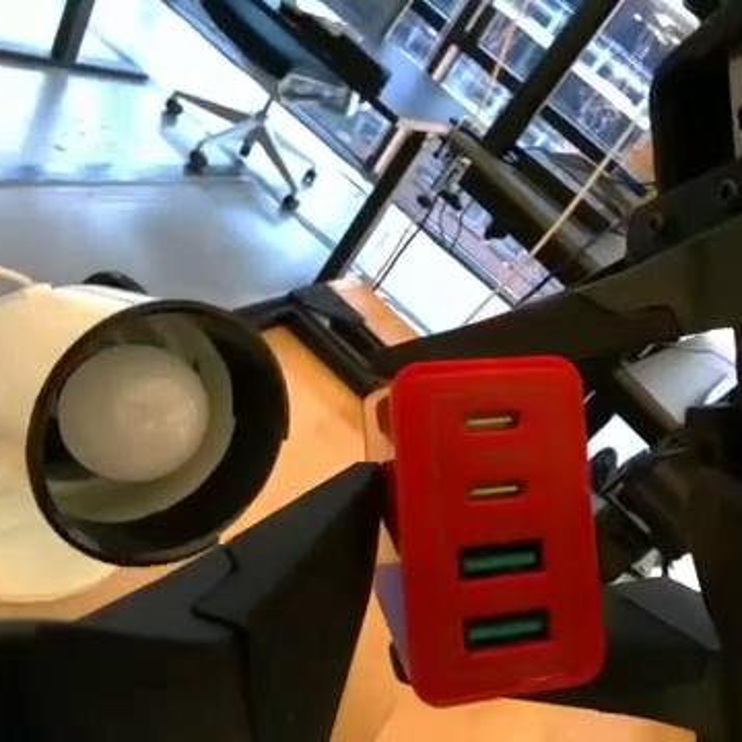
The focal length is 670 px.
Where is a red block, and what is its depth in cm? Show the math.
Pixel: (497, 524)
Edge pixels: (469, 360), (498, 697)
Span in pixels = √((498 − 469)² + (697 − 360)²) = 338 px
True span ≈ 4.5 cm
Depth = focal length × true span / span in pixels = 670 × 4.5 / 338 = 8.9 cm
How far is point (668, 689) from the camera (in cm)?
11.4
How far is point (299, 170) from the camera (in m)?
3.091
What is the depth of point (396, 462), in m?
0.089
